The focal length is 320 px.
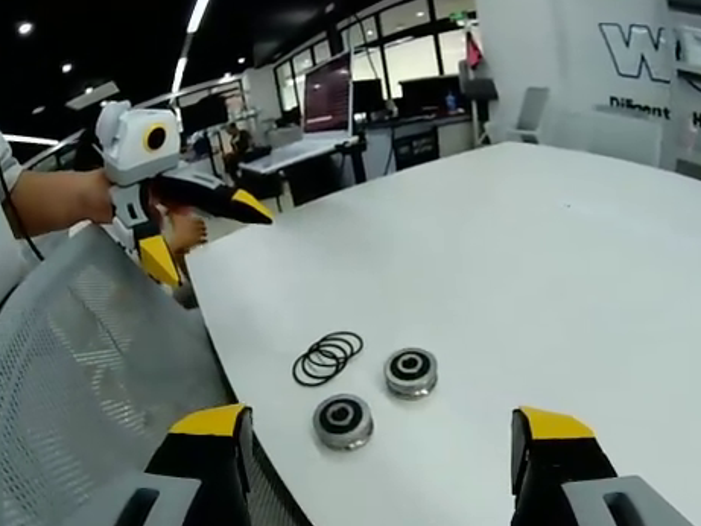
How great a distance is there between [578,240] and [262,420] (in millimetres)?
455

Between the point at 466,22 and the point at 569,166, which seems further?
the point at 466,22

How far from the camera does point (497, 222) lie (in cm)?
47.7

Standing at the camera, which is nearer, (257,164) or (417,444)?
(417,444)

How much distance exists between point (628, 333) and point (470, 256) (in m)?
0.226

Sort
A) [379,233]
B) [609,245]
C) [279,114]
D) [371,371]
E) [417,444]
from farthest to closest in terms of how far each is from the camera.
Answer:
[279,114] > [379,233] > [609,245] > [371,371] > [417,444]

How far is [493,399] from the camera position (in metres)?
0.212

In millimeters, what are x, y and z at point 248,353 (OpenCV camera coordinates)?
(-106, 93, 314)

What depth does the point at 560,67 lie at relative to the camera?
160.2 centimetres

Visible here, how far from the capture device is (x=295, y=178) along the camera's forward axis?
2574mm

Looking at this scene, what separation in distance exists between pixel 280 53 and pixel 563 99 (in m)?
4.385

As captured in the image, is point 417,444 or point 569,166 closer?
point 417,444

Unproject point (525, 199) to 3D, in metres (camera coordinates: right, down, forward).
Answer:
(0.333, -0.121, 0.545)

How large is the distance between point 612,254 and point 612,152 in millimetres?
887

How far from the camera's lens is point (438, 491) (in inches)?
6.30

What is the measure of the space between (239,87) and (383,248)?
5430 millimetres

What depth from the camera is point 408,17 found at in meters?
2.945

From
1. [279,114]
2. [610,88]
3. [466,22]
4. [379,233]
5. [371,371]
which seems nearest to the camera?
[371,371]

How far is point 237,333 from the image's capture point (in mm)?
346

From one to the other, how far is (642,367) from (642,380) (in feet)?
0.056

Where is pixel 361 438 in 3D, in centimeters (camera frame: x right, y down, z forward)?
(0.5, 12.2, 20.0)

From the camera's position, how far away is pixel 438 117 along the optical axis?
212.1 cm

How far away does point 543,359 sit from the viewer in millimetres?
231
